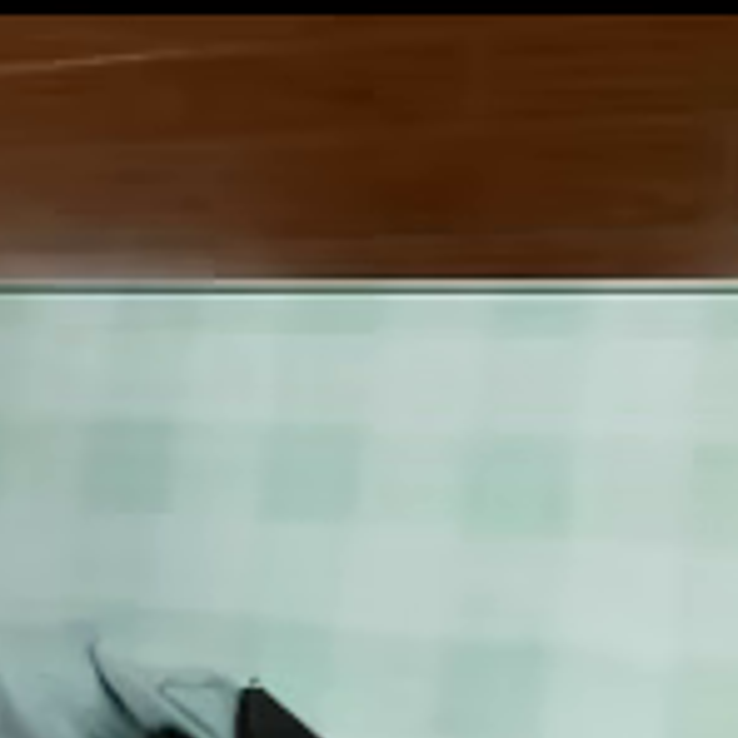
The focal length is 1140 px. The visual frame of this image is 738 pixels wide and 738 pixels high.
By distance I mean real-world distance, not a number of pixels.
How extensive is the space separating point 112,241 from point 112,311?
33 mm

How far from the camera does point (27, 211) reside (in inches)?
19.40

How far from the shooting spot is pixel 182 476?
0.44 meters

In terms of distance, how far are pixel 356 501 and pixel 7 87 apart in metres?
0.25

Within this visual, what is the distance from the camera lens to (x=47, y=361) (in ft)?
1.53

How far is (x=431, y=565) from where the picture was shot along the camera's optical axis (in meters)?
0.41

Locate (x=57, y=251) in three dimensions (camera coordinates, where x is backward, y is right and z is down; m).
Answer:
(-0.484, -0.133, -0.051)

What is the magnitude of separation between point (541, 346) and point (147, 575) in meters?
0.17

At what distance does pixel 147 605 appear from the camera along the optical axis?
1.407 ft

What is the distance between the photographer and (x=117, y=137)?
1.629 feet

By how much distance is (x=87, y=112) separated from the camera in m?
0.50

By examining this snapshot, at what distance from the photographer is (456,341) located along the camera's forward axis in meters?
0.44

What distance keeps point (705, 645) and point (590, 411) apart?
8.9 cm

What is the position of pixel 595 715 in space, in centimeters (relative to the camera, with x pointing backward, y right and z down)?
(-38.8, 7.7, 11.7)

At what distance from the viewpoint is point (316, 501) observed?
0.43 metres

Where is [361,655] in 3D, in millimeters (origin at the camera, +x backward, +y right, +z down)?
(-408, -2, 103)

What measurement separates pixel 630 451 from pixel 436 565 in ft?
0.26

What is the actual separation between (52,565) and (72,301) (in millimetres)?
111
